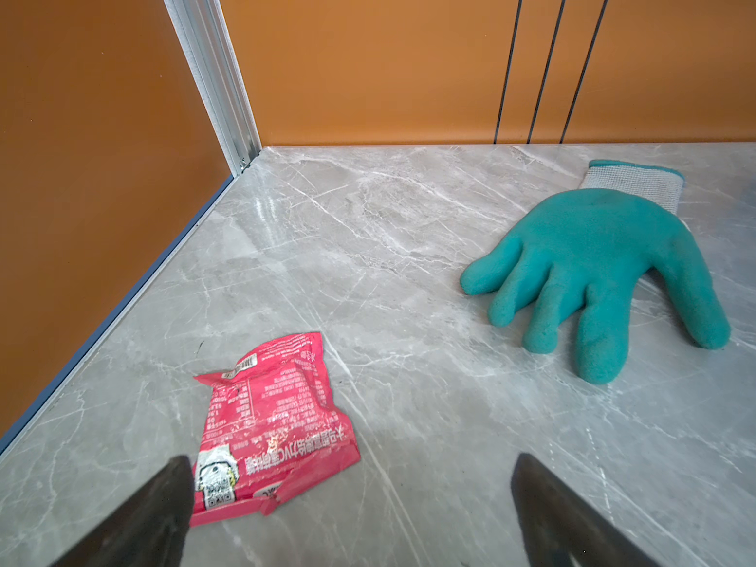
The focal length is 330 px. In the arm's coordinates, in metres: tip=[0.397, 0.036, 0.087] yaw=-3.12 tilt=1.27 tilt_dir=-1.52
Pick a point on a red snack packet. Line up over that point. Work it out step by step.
Red snack packet: at (271, 424)
Going straight down, the gripper lands at: (368, 536)
Error right in the picture ≈ -0.047 m
Error up in the picture ≈ 0.044 m
Picture right, in the arm's axes = (cos(yaw), sin(yaw)) = (cos(-3.12), sin(-3.12)) = (-1.000, -0.022)
Picture up, in the arm's axes = (-sin(yaw), cos(yaw)) = (0.022, -1.000)
Move = error right · picture right + error up · picture up = -0.047 · (-1.000, -0.022) + 0.044 · (0.022, -1.000) = (0.048, -0.043) m
Goal = tip + move = (0.397, 0.036) + (0.048, -0.043) = (0.445, -0.007) m
Length of the move = √(0.048² + (-0.043)²) = 0.064 m
Already lined up (within 0.02 m)? 0.064 ≥ 0.02, so no
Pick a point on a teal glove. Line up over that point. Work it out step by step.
Teal glove: at (595, 273)
Going straight down, the gripper lands at: (368, 536)
Error right in the picture ≈ 0.151 m
Error up in the picture ≈ 0.120 m
Picture right, in the arm's axes = (cos(yaw), sin(yaw)) = (cos(-3.12), sin(-3.12)) = (-1.000, -0.022)
Picture up, in the arm's axes = (-sin(yaw), cos(yaw)) = (0.022, -1.000)
Move = error right · picture right + error up · picture up = 0.151 · (-1.000, -0.022) + 0.120 · (0.022, -1.000) = (-0.148, -0.123) m
Goal = tip + move = (0.397, 0.036) + (-0.148, -0.123) = (0.249, -0.087) m
Length of the move = √((-0.148)² + (-0.123)²) = 0.192 m
Already lined up (within 0.02 m)? 0.192 ≥ 0.02, so no
